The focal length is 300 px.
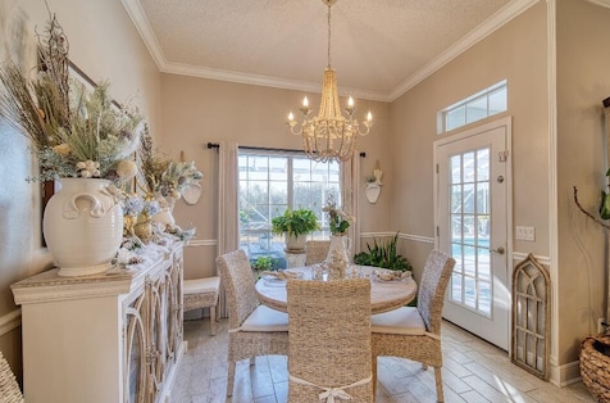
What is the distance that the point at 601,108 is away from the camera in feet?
7.17

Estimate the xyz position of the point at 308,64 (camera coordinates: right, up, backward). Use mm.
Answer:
(73, 1638, -3601)

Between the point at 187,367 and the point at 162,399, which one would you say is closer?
the point at 162,399

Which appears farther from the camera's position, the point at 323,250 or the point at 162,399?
the point at 323,250

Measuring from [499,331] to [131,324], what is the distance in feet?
9.57

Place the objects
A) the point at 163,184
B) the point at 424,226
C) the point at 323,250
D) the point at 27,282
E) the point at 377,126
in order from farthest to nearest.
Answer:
the point at 377,126
the point at 424,226
the point at 323,250
the point at 163,184
the point at 27,282

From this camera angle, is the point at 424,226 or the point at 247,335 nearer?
the point at 247,335

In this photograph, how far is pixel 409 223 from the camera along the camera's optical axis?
4.04 meters

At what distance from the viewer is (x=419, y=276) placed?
3827 millimetres

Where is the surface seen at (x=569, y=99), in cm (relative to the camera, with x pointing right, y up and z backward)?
(205, 79, -212)

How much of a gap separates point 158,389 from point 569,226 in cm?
307

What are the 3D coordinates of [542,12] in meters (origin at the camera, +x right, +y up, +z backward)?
(1.88, 1.48, -2.18)

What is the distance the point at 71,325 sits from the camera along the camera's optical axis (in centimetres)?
119

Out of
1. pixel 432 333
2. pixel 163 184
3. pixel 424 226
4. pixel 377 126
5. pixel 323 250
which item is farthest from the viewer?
pixel 377 126

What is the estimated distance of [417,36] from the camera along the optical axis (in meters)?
2.94

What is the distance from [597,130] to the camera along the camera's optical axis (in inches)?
86.0

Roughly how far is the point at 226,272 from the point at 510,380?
2314 mm

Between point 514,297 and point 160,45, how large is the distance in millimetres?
4246

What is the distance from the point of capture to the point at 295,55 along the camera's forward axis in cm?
341

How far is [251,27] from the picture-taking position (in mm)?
2918

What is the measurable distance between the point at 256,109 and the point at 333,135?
6.32ft

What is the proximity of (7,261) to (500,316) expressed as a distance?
333cm

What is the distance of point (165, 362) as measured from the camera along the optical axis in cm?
213
